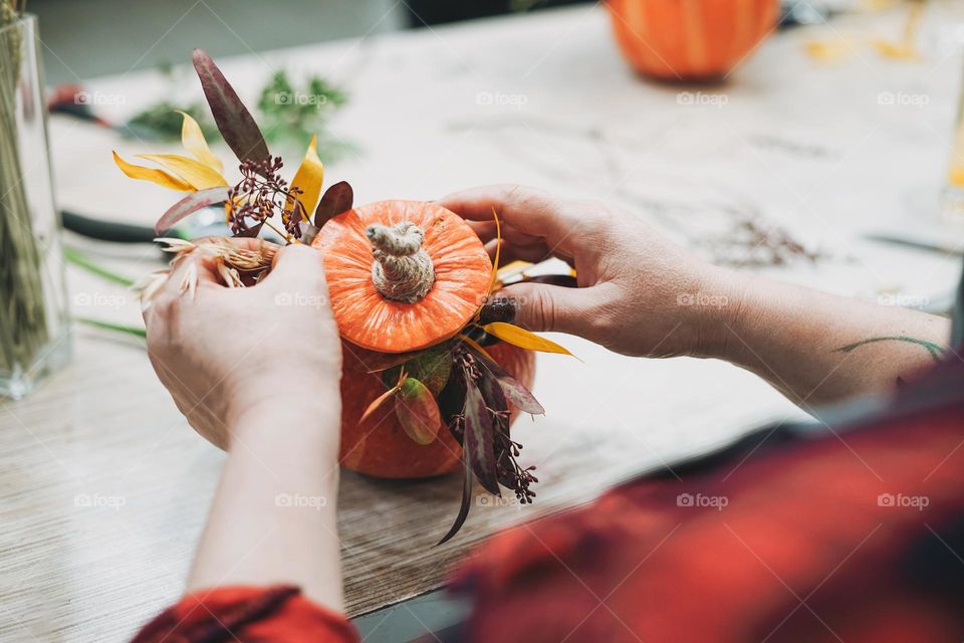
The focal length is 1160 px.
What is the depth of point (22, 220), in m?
0.60
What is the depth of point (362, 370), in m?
0.52
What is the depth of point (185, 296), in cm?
46.7
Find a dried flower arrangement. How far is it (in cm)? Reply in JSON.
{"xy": [380, 302], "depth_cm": 51.0}
